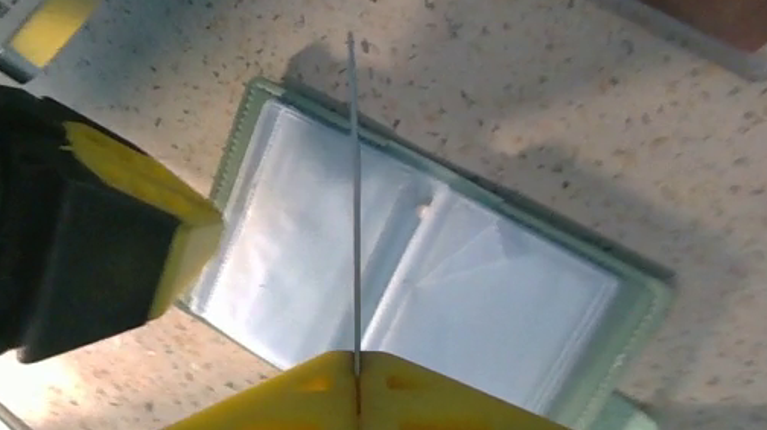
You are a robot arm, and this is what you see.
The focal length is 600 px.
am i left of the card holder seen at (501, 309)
yes

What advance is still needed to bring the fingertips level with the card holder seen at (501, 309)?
8.6 cm.

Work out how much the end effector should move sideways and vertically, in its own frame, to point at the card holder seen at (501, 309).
Right by 4.8 cm / down by 5.7 cm.

